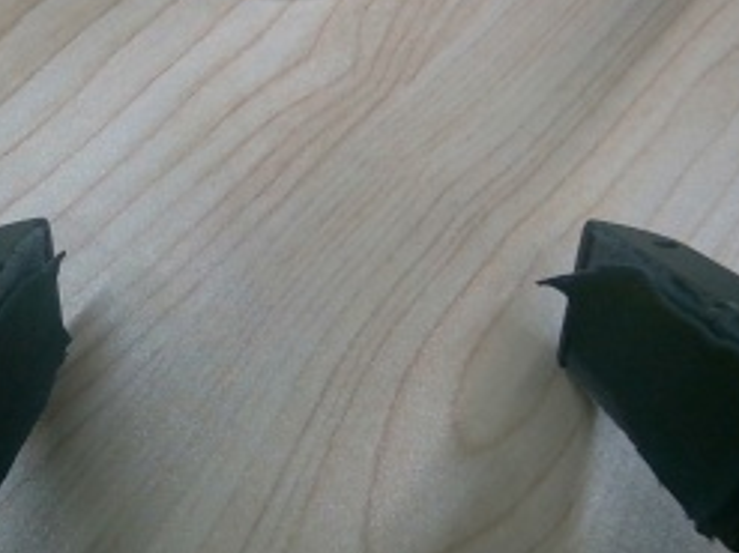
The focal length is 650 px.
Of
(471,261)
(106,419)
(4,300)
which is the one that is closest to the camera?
(4,300)

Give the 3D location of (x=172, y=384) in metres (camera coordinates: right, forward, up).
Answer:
(-0.030, 0.097, -0.017)

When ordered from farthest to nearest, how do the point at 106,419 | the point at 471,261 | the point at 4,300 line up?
the point at 471,261 → the point at 106,419 → the point at 4,300

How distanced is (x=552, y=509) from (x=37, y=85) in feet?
0.37

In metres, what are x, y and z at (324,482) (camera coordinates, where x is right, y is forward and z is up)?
(-0.007, 0.095, -0.030)

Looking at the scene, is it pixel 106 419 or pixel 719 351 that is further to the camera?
pixel 106 419

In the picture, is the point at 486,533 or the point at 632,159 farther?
the point at 632,159

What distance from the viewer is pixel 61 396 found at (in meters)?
0.09

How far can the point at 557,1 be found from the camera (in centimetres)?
14.0

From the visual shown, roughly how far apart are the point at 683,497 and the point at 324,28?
0.10m

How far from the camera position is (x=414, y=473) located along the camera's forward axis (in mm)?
97

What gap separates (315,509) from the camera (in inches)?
3.66

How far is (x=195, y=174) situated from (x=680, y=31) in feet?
0.33

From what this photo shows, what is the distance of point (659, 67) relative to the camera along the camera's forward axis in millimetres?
136

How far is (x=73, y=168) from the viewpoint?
10.8 centimetres

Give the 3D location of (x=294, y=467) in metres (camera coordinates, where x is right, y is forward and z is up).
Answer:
(-0.011, 0.095, -0.028)

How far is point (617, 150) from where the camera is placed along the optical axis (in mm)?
127

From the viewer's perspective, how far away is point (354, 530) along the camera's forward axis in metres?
0.09

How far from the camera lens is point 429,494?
0.10 metres

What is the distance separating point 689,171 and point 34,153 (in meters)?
0.12

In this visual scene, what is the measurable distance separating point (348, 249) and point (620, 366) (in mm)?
45

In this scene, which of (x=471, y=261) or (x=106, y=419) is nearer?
(x=106, y=419)
